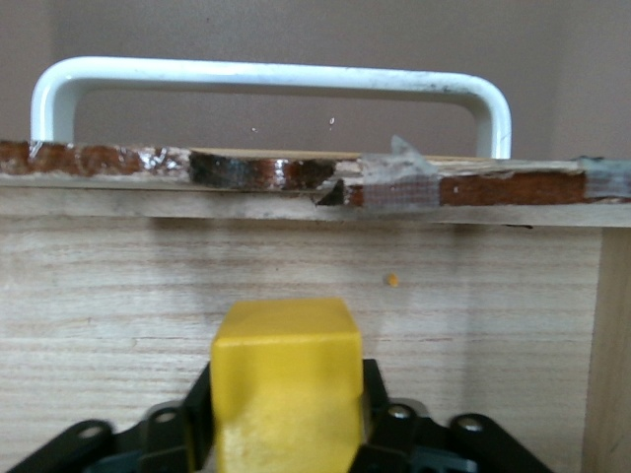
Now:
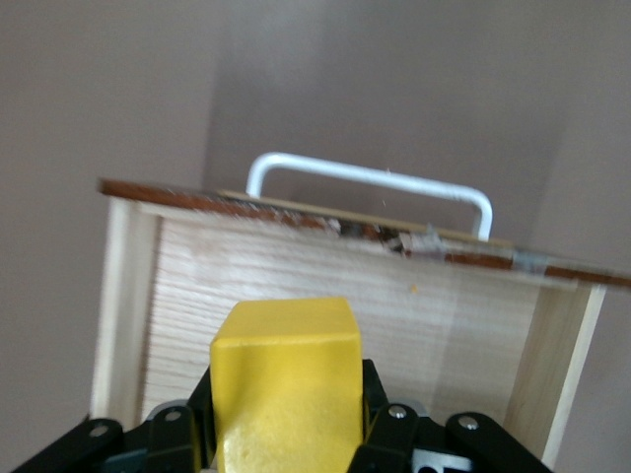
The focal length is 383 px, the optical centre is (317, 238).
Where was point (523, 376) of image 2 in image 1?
[601, 397]
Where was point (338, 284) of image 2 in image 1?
[261, 293]
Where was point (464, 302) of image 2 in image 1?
[482, 287]
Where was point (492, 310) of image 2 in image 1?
[530, 294]
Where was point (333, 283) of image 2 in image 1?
[252, 293]
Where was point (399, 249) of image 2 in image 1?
[340, 195]
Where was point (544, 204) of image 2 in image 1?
[557, 135]
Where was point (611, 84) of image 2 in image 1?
out of view
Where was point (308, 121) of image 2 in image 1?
hidden
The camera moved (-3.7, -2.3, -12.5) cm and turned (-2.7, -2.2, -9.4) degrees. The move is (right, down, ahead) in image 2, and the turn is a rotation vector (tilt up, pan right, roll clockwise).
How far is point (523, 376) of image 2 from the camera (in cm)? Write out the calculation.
In image 1: (601, 397)
Lens distortion: small
Without the rotation = (601, 397) rotated by (2.7, 2.2, 9.4) degrees = (589, 426)
Shift in x = 589 - 523 = 66 px
Pixels from centre = 589 - 317 = 272 px
Depth = (focal length * move right - pixels from centre * move ahead) / shift = (383 * (-3.7) - 272 * (-12.5)) / 66 = (-1417.1 - (-3400)) / 66 = 1982.9 / 66 = 30.0 cm
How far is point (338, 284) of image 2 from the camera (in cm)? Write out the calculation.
In image 1: (261, 293)
Lens distortion: small
Without the rotation = (261, 293) rotated by (2.7, 2.2, 9.4) degrees = (269, 266)
Shift in x = 269 - 338 = -69 px
Pixels from centre = 269 - 317 = -48 px
Depth = (focal length * move right - pixels from centre * move ahead) / shift = (383 * (-3.7) - (-48) * (-12.5)) / (-69) = (-1417.1 - 600) / (-69) = -2017.1 / (-69) = 29.2 cm
